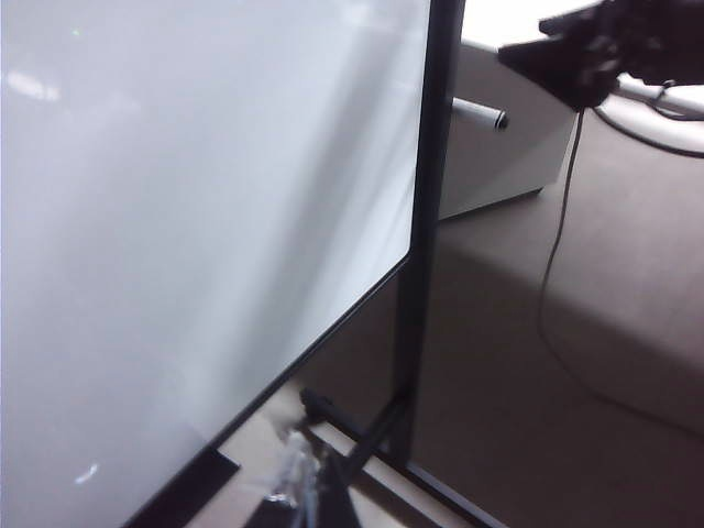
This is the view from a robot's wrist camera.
Operator: Is the whiteboard at (209, 156) positioned to the left or right of the gripper in this frame? Reply in plain English.
Robot: Left, judging by the image.
Operator: Tool tip moves 9 cm along its heading. Still short of the whiteboard at (209, 156) afterwards? (yes/no)
Robot: Yes
